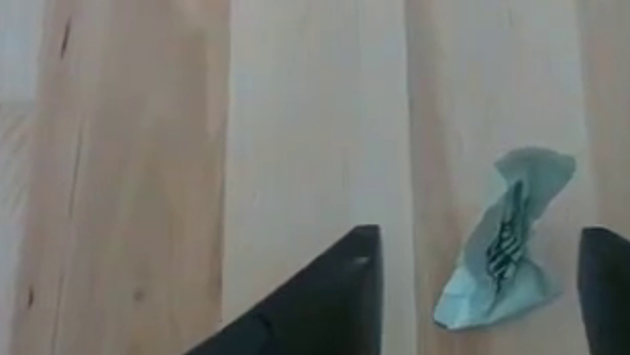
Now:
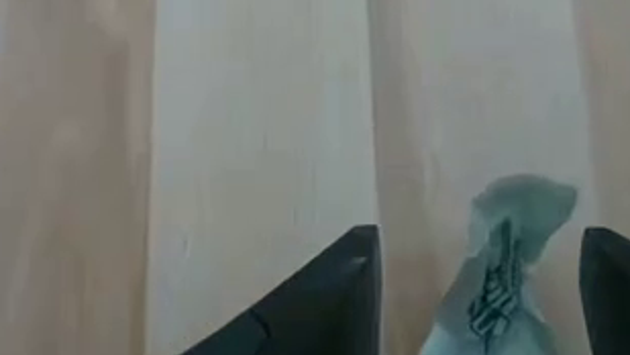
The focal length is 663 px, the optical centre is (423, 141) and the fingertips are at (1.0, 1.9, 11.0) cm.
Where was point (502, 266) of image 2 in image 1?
[513, 219]
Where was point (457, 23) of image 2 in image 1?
[479, 25]
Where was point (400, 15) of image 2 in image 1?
[432, 18]
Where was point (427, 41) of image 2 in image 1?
[454, 40]
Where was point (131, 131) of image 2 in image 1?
[210, 107]
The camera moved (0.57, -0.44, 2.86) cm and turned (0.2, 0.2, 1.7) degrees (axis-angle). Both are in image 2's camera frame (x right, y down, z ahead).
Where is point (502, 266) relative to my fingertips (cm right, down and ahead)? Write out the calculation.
Same point in image 1: (513, 219)
Lens distortion: small
Without the rotation = (513, 219) rotated by (-0.2, -0.2, -1.7) degrees = (513, 219)
Shift in y = 219 - 266 = -47 px
Pixels from centre = 219 - 141 = 78 px
Depth = (focal length * move down - pixels from centre * move ahead) / shift = (663 * (-0.44) - 78 * 2.86) / (-47) = (-291.72 - 223.08) / (-47) = -514.8 / (-47) = 11.0 cm
Right of the camera = (x - centre x) * depth / focal length = (502 - 423) * 11.0 / 663 = 1.3 cm
Down from the camera = (y - centre y) * depth / focal length = (266 - 141) * 11.0 / 663 = 2.1 cm
Offset = (right, down, depth) - fingertips = (1.3, 2.1, 11.0) - (1.0, 1.9, 11.0) = (0.3, 0.2, 0.0) cm
Would closing now pinch that exact spot? yes
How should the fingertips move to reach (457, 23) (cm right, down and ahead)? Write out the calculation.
Same point in image 1: (479, 25)
Lens distortion: small
Without the rotation = (479, 25) rotated by (-0.2, -0.2, -1.7) degrees = (473, 26)
Shift in x = 473 - 457 = 16 px
Pixels from centre = 473 - 423 = 50 px
Depth = (focal length * move right - pixels from centre * move ahead) / shift = (663 * 0.57 - 50 * 2.86) / 16 = (377.91 - 143) / 16 = 234.91 / 16 = 14.7 cm
Right of the camera = (x - centre x) * depth / focal length = (457 - 423) * 14.7 / 663 = 0.8 cm
Down from the camera = (y - centre y) * depth / focal length = (23 - 141) * 14.7 / 663 = -2.6 cm
Offset = (right, down, depth) - fingertips = (0.8, -2.6, 14.7) - (1.0, 1.9, 11.0) = (-0.2, -4.5, 3.7) cm
Would closing now pinch that exact spot? no
